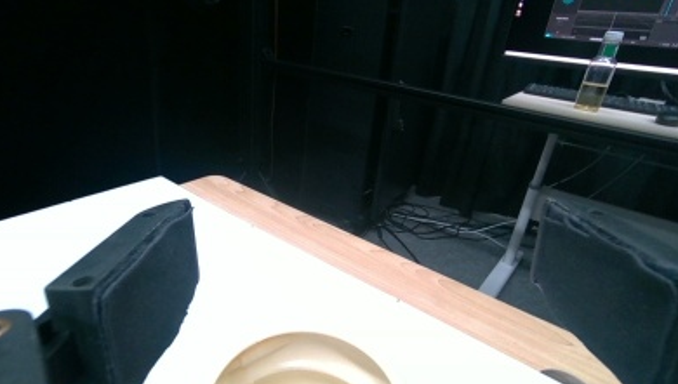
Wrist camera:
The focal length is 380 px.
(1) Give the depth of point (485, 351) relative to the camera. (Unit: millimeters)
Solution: About 321 millimeters.
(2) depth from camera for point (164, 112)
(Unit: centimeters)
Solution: About 126.9 centimeters.
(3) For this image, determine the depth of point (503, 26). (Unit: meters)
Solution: About 1.749 meters.
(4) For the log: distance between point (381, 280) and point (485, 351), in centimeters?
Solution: About 13.4 centimeters.
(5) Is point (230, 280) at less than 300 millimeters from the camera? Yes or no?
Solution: No.
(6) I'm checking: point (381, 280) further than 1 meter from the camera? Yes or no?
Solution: No.
